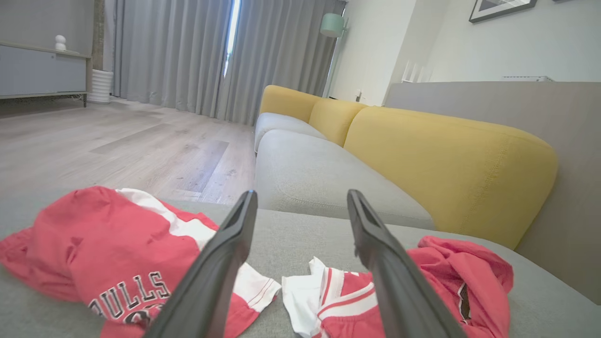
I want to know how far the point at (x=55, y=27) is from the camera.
1.97 meters

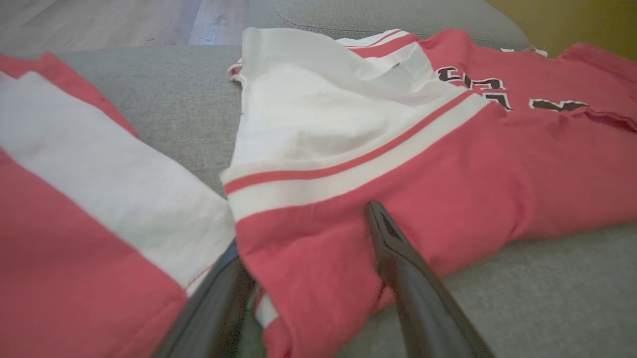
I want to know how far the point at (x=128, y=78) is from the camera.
0.14 meters

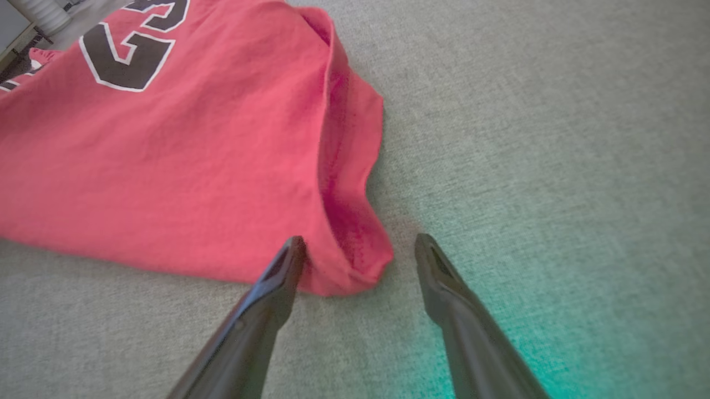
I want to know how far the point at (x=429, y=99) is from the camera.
0.12 meters

